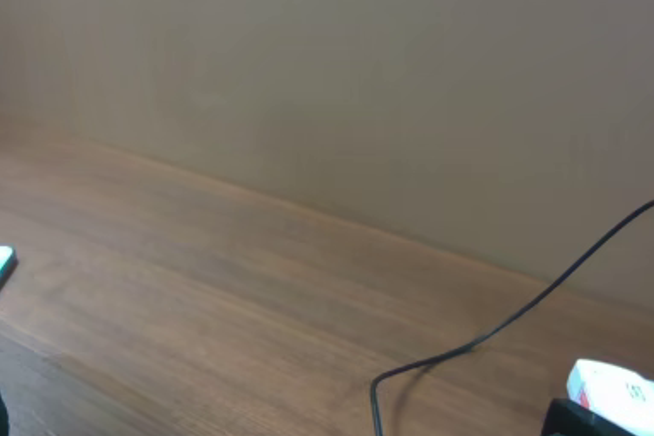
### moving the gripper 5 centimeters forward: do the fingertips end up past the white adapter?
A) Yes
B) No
B)

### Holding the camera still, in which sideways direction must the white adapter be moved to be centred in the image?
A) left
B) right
A)

